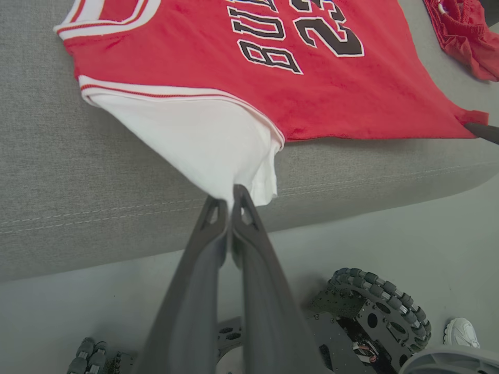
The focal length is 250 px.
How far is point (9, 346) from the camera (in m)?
0.386
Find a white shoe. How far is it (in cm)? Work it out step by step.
Location: (461, 332)
Opposite edges: (444, 330), (475, 333)
Apparent span = √((475 − 444)² + (333 − 330)²) = 31 px
Real span ≈ 8.3 cm
Depth = focal length × real span / apparent span = 250 × 8.3 / 31 = 66.9 cm
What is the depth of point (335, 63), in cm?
27.1
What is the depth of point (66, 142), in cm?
18.5
